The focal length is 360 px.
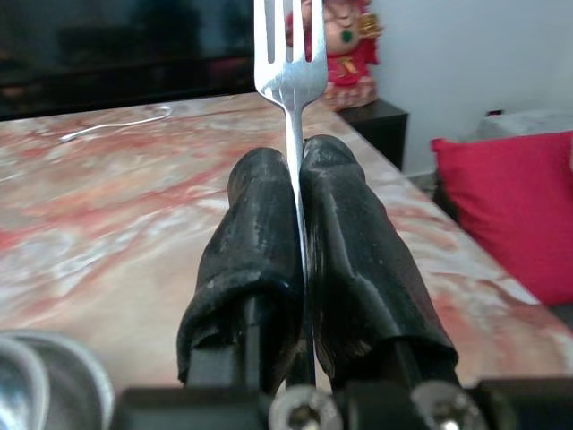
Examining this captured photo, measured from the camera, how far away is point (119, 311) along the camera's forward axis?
282 millimetres

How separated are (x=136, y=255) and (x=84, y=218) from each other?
11.1cm

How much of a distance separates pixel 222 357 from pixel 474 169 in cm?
89.3

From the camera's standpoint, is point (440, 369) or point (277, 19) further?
point (277, 19)

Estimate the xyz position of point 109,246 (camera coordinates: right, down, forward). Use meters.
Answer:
(-0.174, 0.036, 0.355)

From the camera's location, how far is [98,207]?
0.42 meters

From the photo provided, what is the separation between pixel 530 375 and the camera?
8.73 inches

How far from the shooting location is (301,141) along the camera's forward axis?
4.07 inches

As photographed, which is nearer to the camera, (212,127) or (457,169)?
(212,127)

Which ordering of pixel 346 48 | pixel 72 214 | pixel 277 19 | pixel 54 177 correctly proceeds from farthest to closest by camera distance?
pixel 346 48 > pixel 54 177 > pixel 72 214 > pixel 277 19

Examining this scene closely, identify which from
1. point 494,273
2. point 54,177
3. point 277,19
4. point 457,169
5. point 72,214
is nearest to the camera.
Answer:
point 277,19

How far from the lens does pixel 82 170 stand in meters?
0.52

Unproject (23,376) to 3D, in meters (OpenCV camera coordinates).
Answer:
(-0.131, 0.083, 0.179)

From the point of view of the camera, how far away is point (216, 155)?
539mm

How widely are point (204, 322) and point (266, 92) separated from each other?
7.1 cm

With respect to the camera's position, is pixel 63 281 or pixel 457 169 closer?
pixel 63 281

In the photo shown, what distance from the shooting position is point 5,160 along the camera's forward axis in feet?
1.91

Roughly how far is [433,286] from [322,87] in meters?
0.23

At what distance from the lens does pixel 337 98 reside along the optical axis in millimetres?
1225

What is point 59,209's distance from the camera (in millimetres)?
426

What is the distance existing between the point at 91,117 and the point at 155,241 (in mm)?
551

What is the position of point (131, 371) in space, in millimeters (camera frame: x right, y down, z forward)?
(-102, 106, 236)

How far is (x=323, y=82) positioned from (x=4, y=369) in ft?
0.68
